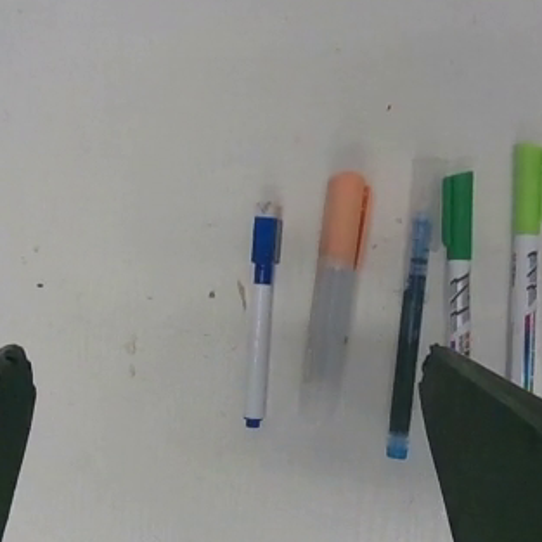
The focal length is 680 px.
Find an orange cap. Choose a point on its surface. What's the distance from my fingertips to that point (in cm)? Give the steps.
Where the fingertips would meet: pixel (228, 363), depth ≈ 14.9 cm
Orange cap: pixel (348, 193), depth ≈ 32.2 cm
Forward = object depth - fingertip depth = 32.2 - 14.9 = 17.3 cm
Right of the fingertips ≈ 5.6 cm
Down from the fingertips ≈ -6.1 cm
Straight-line distance = √(forward² + right² + down²) = √(17.3² + 5.6² + (-6.1)²) = 19.2 cm
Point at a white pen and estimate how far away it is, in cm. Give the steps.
Position in the image: (269, 213)
Edges: (252, 427), (269, 202)
Size in the image = √((269 - 252)² + (427 - 202)²) = 226 px
Physical size ≈ 11.2 cm
Depth = focal length × physical size / size in the image = 680 × 11.2 / 226 = 33.7 cm
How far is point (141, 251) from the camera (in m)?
0.364
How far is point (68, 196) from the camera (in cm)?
38.0
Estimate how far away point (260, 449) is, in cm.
33.6
